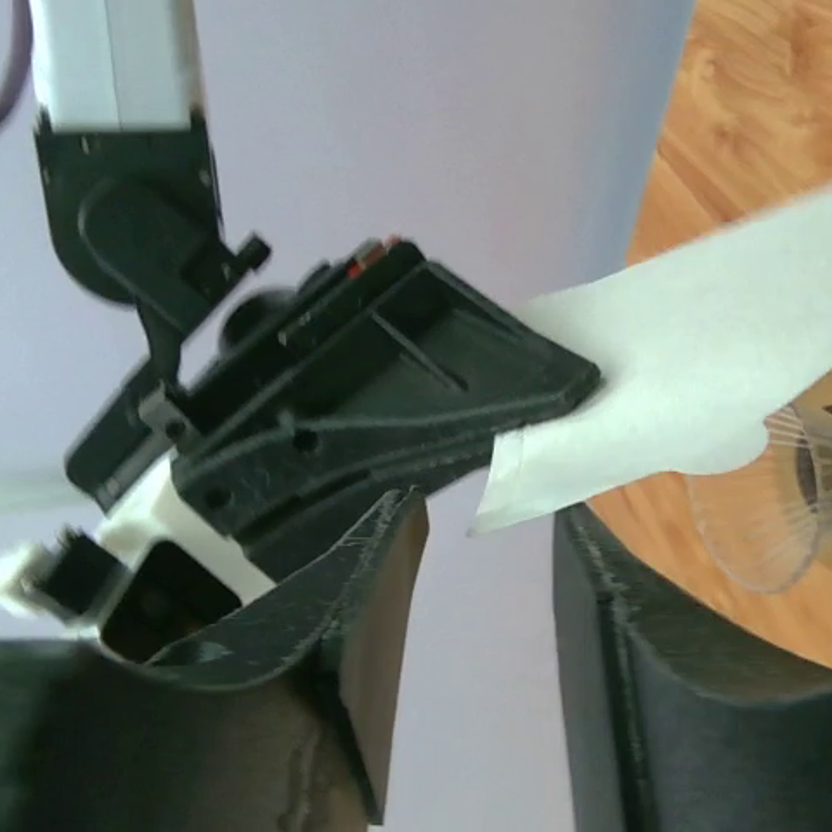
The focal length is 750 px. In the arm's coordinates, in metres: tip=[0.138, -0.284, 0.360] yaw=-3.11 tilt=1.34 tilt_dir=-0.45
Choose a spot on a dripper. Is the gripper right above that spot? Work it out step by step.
Dripper: at (822, 487)
Going straight down, the gripper lands: right of the picture
Error right in the picture ≈ -0.114 m
Error up in the picture ≈ -0.081 m
Picture right, in the arm's axes = (cos(yaw), sin(yaw)) = (cos(-3.11), sin(-3.11)) = (-1.000, -0.032)
Picture up, in the arm's axes = (-sin(yaw), cos(yaw)) = (0.032, -1.000)
Move = error right × picture right + error up × picture up = -0.114 × (-1.000, -0.032) + (-0.081) × (0.032, -1.000) = (0.111, 0.085) m
New position = tip + move = (0.138, -0.284) + (0.111, 0.085) = (0.249, -0.199) m
Distance to move = √(0.111² + 0.085²) = 0.140 m
Lined up (within 0.02 m)? 0.140 ≥ 0.02, so no
